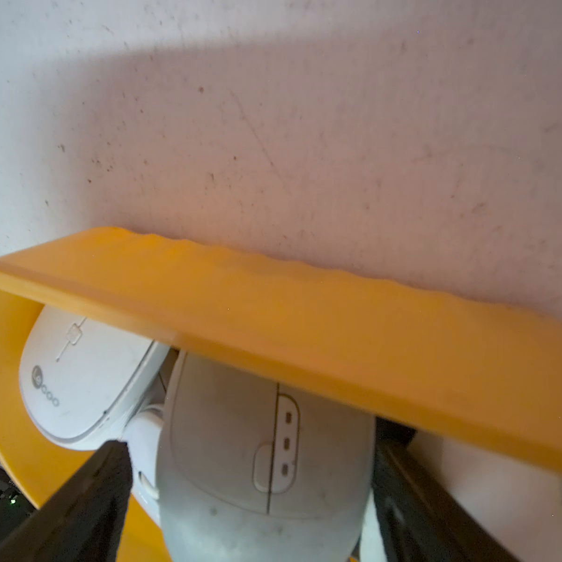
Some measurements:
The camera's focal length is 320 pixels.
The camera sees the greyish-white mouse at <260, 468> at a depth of 8.5 cm.
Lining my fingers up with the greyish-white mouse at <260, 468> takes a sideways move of 0.1 cm to the left.
